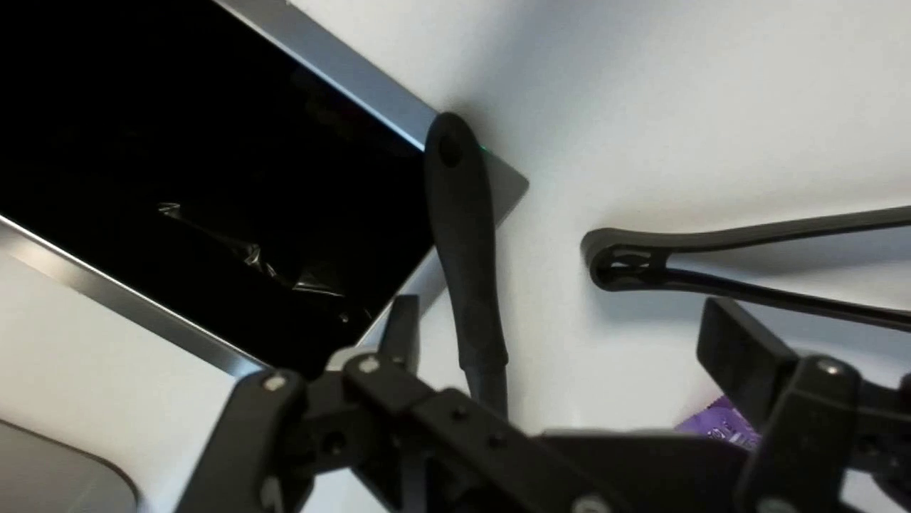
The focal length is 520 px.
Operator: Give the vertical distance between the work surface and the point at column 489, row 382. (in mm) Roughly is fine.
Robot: 35
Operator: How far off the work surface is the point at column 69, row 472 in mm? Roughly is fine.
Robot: 15
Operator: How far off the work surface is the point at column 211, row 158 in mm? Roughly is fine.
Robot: 0
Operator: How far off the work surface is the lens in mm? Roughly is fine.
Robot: 239
